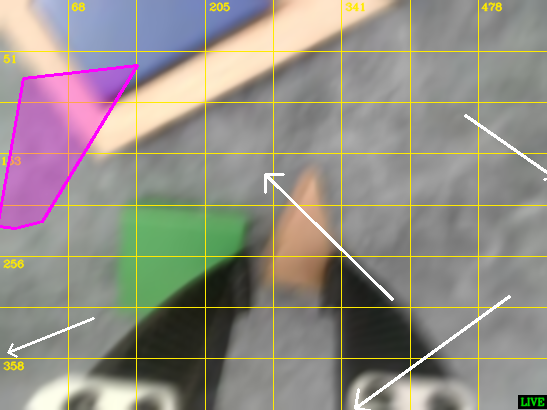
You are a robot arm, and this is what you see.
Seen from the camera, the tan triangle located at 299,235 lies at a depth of twelve centimetres.
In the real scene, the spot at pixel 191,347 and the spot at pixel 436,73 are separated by ten centimetres, point to point.
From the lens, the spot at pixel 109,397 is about seven centimetres away.
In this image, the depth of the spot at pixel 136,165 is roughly eleven centimetres.
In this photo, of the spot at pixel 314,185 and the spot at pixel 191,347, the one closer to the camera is the spot at pixel 191,347.
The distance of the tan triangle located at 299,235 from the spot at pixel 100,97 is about seven centimetres.
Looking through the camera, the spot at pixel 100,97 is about ten centimetres away.
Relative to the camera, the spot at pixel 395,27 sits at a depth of ten centimetres.
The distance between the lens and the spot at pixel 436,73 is eleven centimetres.
